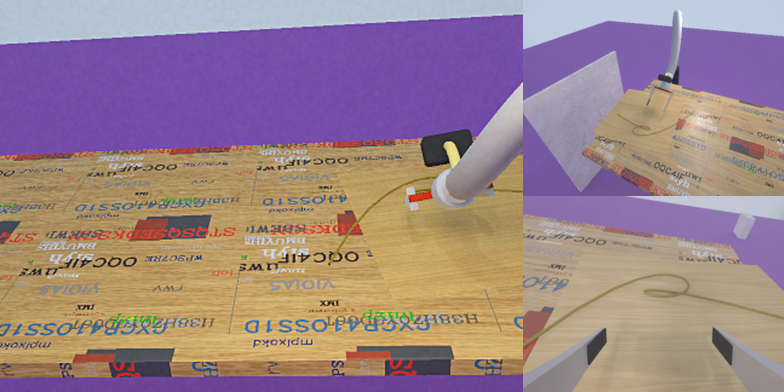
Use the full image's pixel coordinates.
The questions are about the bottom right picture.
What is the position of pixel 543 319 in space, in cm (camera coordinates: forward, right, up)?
(19.8, -13.3, -3.2)

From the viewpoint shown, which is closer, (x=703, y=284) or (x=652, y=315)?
(x=652, y=315)

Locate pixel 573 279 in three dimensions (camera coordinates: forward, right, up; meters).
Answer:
(0.260, -0.127, 0.023)

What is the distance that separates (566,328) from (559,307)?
1.52 inches

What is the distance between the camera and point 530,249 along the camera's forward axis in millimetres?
312

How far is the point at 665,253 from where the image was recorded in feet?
1.187

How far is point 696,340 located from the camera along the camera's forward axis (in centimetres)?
19.8

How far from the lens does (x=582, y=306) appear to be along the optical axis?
217mm

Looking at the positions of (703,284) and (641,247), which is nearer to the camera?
(703,284)

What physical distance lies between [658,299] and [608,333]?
91 millimetres

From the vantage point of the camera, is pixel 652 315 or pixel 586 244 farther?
pixel 586 244

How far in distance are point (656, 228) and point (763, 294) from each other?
8.350 feet

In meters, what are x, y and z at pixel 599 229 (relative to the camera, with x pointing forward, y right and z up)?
(0.421, -0.141, 0.167)

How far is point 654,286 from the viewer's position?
270 mm

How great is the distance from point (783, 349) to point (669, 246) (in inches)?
11.65

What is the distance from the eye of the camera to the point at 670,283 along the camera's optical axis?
0.281 metres

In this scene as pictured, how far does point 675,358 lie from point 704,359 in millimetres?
33

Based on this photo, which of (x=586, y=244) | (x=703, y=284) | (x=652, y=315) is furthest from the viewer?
(x=586, y=244)

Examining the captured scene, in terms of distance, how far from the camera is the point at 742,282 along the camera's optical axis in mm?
308

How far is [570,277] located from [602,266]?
56 millimetres

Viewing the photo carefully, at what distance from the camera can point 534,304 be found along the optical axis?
0.702ft

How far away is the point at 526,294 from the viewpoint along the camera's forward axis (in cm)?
22.6

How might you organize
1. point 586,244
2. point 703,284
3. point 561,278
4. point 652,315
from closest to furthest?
1. point 652,315
2. point 561,278
3. point 703,284
4. point 586,244
